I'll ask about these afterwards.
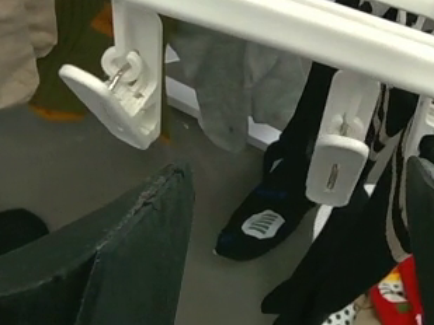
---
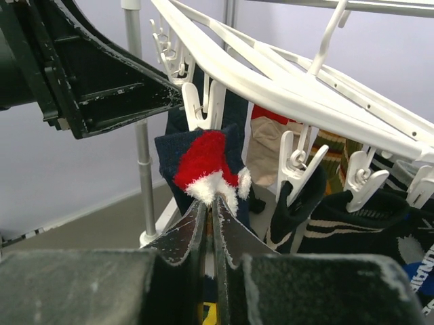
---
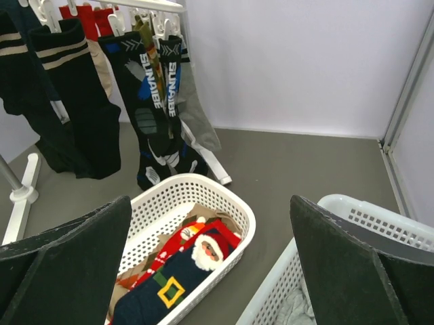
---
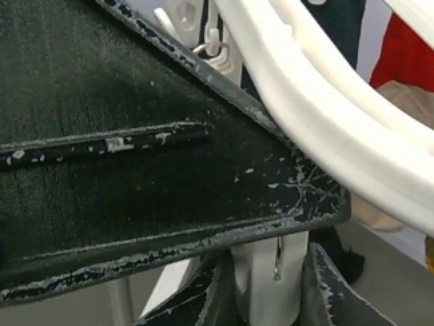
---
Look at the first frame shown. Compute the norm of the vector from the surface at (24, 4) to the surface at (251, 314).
~39.5 centimeters
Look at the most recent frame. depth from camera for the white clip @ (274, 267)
~12.5 centimeters
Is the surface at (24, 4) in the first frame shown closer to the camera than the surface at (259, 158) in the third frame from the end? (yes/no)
yes
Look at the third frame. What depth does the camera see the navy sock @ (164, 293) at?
~44.1 centimeters
